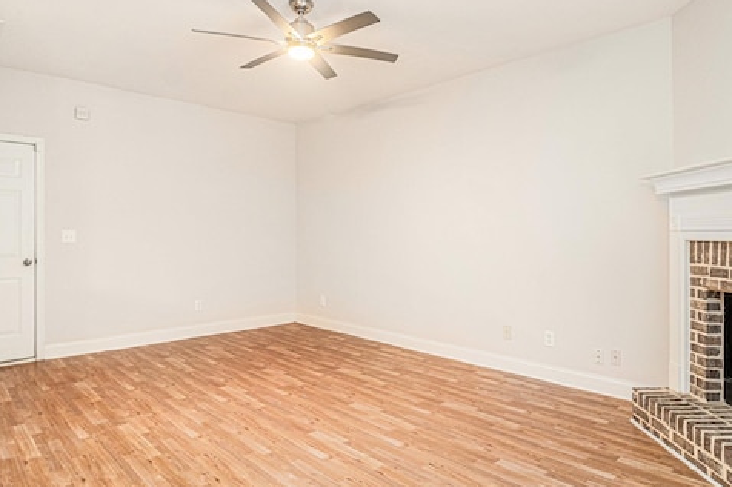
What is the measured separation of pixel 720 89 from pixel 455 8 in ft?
5.58

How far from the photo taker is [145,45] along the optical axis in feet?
12.4

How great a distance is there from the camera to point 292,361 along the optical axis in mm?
4512

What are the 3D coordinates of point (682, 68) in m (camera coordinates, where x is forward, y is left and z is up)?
(3.03, -2.12, 1.17)

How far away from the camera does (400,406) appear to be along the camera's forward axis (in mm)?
3330

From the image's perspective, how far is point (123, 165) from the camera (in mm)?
5066

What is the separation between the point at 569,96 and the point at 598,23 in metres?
0.56

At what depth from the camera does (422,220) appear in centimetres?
486

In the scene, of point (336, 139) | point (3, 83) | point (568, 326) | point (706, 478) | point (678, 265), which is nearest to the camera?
point (706, 478)

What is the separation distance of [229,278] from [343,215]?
5.40 feet

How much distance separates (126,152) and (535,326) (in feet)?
14.8

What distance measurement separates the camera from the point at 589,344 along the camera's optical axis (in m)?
3.57

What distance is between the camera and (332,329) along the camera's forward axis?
5.93 m

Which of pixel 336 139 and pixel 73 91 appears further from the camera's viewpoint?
pixel 336 139

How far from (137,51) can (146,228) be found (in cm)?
203

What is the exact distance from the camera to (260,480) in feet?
7.72

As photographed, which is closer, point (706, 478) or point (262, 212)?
point (706, 478)

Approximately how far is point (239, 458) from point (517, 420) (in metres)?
1.75

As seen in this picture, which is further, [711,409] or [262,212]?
[262,212]

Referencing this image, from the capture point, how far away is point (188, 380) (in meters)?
3.96

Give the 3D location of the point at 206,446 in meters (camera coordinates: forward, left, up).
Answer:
(2.73, 0.91, -1.17)

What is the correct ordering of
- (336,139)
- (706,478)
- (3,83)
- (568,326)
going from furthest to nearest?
(336,139) > (3,83) > (568,326) > (706,478)

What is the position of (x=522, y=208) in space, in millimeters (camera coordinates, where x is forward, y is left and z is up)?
(3986, -1357, 308)
